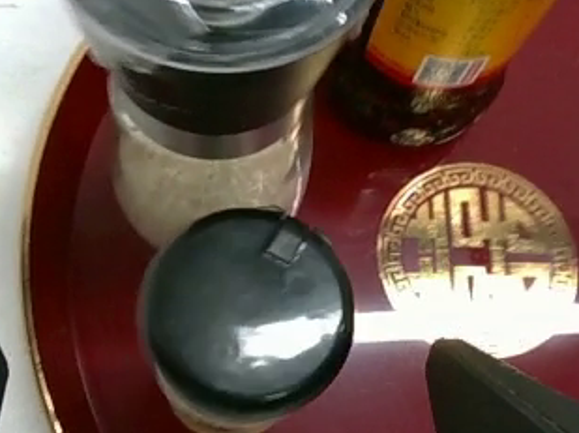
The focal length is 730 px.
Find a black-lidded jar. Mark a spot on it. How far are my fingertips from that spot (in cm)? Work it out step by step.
Where the fingertips would meet: at (212, 356), depth ≈ 14.9 cm
Black-lidded jar: at (246, 300), depth ≈ 13.4 cm
Forward = object depth - fingertip depth = 13.4 - 14.9 = -1.5 cm
Right of the fingertips ≈ 0.7 cm
Down from the fingertips ≈ -1.2 cm
Total distance = √(forward² + right² + down²) = √((-1.5)² + 0.7² + (-1.2)²) = 2.0 cm
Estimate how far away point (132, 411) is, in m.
0.233
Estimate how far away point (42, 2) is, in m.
0.271
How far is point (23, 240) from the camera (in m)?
0.222
